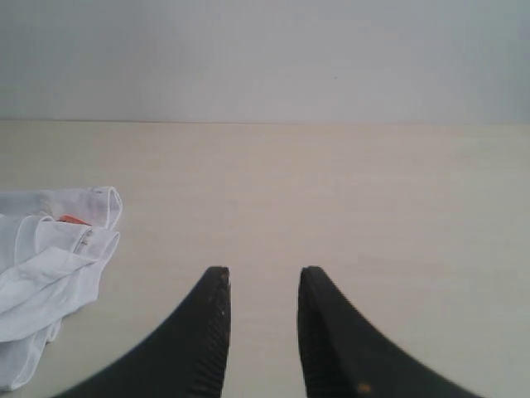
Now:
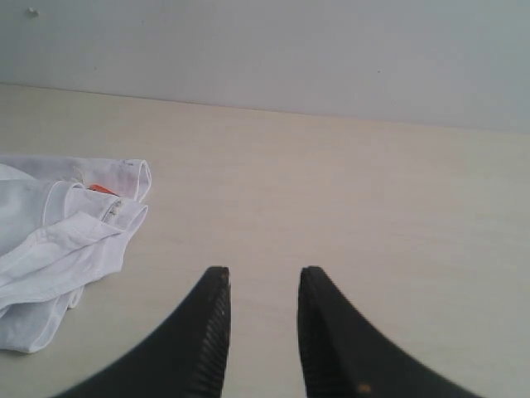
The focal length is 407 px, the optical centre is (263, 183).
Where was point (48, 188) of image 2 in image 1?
[17, 225]
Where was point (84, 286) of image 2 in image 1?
[62, 318]
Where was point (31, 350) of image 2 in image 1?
[12, 387]
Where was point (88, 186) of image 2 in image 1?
[57, 218]
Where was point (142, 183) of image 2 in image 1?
[112, 210]
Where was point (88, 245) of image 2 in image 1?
[62, 278]
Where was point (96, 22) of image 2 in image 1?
[54, 52]
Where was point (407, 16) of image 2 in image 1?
[356, 25]
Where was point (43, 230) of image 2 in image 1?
[14, 269]
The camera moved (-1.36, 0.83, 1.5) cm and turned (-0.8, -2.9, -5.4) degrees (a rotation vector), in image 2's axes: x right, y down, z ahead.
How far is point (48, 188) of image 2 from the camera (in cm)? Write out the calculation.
Same point in image 1: (17, 225)
Lens distortion: small
Corrected for the turn = (17, 225) rotated by (0.8, 2.9, 5.4) degrees = (42, 196)
Parallax in y = 196 - 188 = 8 px, too small to triangulate
Depth ≈ 39.6 cm
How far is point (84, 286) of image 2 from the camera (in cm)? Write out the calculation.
Same point in image 1: (62, 318)
Lens distortion: small
Corrected for the turn = (62, 318) rotated by (0.8, 2.9, 5.4) degrees = (77, 291)
Parallax in x = 77 - 84 = -7 px, too small to triangulate
Depth ≈ 35.1 cm
